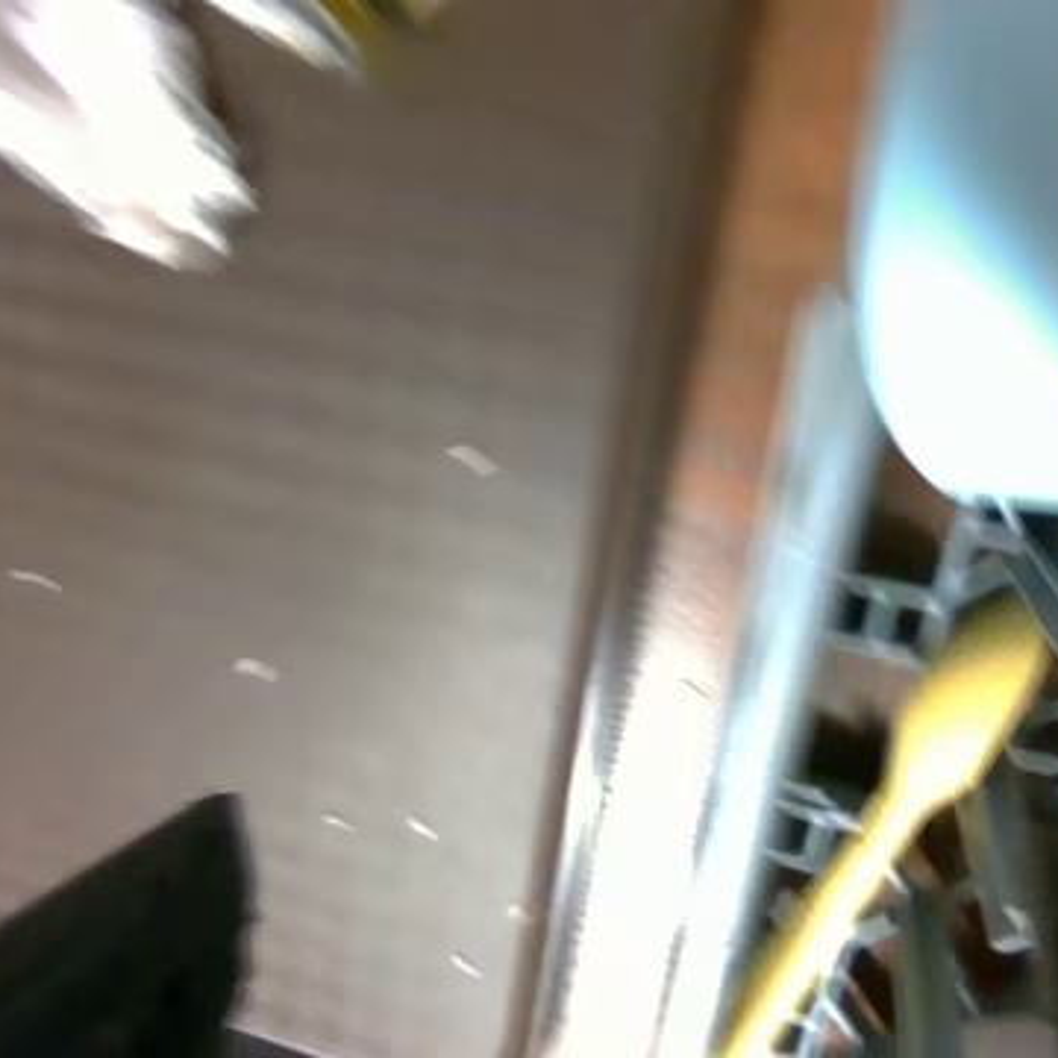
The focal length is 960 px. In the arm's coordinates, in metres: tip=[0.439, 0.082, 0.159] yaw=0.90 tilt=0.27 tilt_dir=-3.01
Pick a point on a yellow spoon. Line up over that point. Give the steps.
Yellow spoon: pixel (962, 709)
Where the gripper would land: (744, 507)
Offset right in the image ≈ 0.054 m
Offset up in the image ≈ -0.038 m
Image right, in the arm's axes = (cos(yaw), sin(yaw)) = (cos(0.90), sin(0.90)) = (0.622, 0.783)
Image up, in the arm's axes = (-sin(yaw), cos(yaw)) = (-0.783, 0.622)
Move = offset right * image right + offset up * image up = 0.054 * (0.622, 0.783) + (-0.038) * (-0.783, 0.622) = (0.063, 0.019) m
Goal = tip + move = (0.439, 0.082) + (0.063, 0.019) = (0.502, 0.101) m
Distance to move = sqrt(0.063^2 + 0.019^2) = 0.066 m
Lined up already (within 0.02 m)? 0.066 >= 0.02, so no
